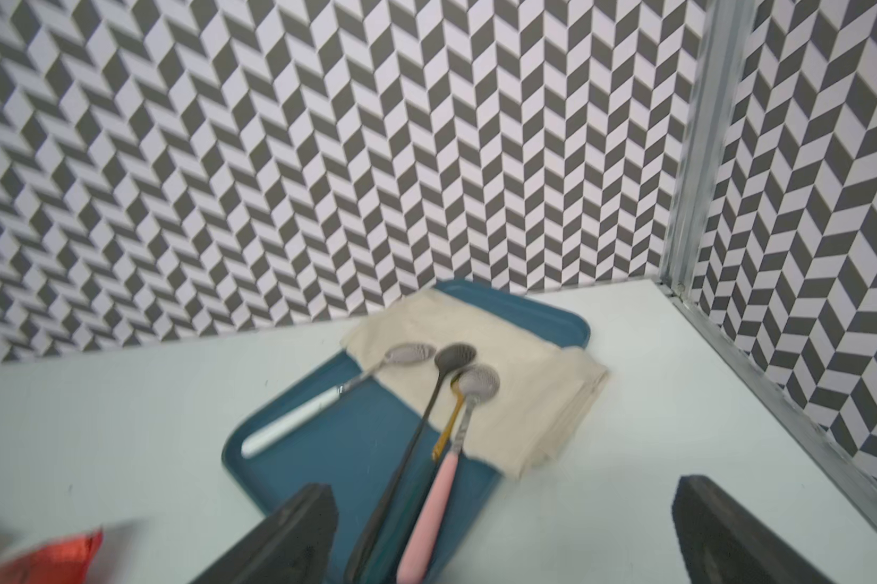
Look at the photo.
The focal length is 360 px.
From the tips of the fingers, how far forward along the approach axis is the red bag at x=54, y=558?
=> About 2.7 inches
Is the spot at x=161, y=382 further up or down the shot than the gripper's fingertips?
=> Up
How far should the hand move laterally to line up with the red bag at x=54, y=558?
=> Left 10.8 inches
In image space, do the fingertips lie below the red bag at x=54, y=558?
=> No
